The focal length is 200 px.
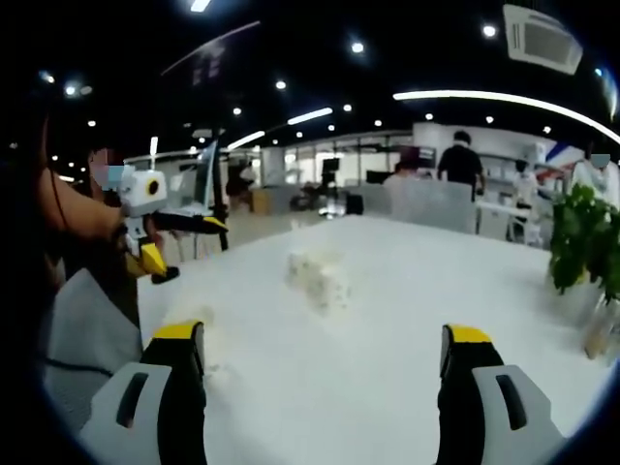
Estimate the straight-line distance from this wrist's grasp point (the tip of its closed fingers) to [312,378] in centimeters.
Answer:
16.5

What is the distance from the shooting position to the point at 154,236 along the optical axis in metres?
0.245

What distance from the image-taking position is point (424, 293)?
0.407 metres

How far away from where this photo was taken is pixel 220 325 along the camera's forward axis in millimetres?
314

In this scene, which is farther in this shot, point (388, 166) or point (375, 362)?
point (388, 166)

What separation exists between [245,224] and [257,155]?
2044 millimetres

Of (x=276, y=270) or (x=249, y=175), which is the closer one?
(x=276, y=270)

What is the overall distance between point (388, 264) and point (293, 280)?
285 millimetres

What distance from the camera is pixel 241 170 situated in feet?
16.942

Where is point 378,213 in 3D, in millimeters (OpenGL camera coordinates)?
(642, 239, -2207)

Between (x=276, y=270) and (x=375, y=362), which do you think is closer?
(x=375, y=362)

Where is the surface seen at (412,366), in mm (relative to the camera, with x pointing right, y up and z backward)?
(129, -185, -224)

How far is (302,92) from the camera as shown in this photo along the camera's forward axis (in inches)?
131.79

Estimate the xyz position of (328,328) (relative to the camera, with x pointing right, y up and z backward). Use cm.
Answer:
(1.5, -15.9, -32.3)

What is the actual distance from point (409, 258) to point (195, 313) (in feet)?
1.977

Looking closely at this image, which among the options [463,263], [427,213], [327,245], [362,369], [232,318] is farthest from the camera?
[427,213]

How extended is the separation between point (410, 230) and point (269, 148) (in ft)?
17.210

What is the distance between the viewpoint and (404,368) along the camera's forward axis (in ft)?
0.736

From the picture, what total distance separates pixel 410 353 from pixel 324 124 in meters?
5.991

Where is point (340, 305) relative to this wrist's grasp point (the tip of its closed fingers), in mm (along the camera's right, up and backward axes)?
(25, -70, -222)

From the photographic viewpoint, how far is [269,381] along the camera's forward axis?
0.214 m

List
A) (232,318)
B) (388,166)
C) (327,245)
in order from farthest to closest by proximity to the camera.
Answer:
(388,166) → (327,245) → (232,318)

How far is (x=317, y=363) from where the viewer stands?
0.814 ft

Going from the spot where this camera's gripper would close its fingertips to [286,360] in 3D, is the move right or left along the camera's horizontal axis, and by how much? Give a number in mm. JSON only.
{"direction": "left", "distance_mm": 60}

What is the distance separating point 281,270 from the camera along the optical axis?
1.797ft

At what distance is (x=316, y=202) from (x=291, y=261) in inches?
203.30

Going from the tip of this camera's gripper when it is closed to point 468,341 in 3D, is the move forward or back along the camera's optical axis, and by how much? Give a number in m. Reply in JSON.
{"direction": "back", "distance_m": 0.056}
